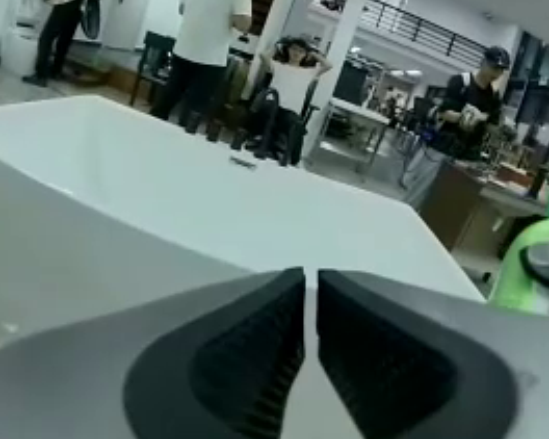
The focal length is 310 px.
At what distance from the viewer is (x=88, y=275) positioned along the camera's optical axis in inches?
27.00

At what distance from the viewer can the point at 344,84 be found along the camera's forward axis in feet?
11.73

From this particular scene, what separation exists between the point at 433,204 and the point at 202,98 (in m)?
1.67

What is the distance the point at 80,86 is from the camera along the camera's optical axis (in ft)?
10.37

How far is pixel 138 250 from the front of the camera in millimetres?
637

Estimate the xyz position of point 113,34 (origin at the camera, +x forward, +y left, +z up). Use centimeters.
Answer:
(457.1, 294.3, 301.9)

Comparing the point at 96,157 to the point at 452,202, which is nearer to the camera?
the point at 96,157

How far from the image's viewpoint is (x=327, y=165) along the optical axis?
3.61 m

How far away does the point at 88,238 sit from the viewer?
0.64 m

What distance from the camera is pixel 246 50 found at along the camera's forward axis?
4014 millimetres

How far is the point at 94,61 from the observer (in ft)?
11.55

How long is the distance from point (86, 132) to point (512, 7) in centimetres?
481.1

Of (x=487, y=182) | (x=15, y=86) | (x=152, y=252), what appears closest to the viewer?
(x=152, y=252)

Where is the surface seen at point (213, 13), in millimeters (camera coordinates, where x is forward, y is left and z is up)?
(1686, 425, 1267)

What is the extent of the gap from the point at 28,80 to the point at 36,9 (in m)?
1.05

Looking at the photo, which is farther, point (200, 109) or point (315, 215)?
point (200, 109)

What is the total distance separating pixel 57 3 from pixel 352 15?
3.26 metres
